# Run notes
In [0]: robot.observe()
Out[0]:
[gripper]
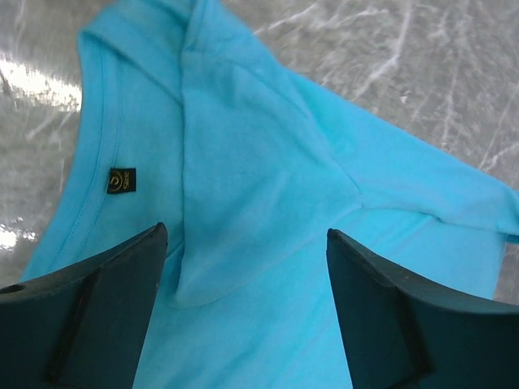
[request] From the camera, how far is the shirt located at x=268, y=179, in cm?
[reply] 25.0
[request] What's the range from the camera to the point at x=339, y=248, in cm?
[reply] 12.6
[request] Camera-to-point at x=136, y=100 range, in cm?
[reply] 19.9
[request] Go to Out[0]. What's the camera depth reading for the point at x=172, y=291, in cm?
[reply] 22.7
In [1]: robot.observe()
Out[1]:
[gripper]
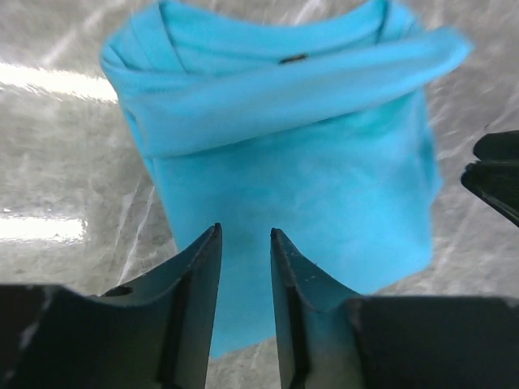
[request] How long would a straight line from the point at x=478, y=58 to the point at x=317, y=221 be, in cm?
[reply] 21.8
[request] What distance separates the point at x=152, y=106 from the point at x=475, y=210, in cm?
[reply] 32.7
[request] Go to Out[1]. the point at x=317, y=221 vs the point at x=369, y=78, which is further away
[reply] point at x=317, y=221
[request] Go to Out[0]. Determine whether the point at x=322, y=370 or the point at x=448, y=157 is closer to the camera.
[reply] point at x=322, y=370
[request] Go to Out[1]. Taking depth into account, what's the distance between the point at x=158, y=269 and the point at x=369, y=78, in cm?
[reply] 15.9
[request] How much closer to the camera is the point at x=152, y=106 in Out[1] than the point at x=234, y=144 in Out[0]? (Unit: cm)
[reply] 7.6
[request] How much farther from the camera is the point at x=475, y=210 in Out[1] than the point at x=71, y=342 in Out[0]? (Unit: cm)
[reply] 24.7
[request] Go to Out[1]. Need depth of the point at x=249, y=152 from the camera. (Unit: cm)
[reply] 19.5
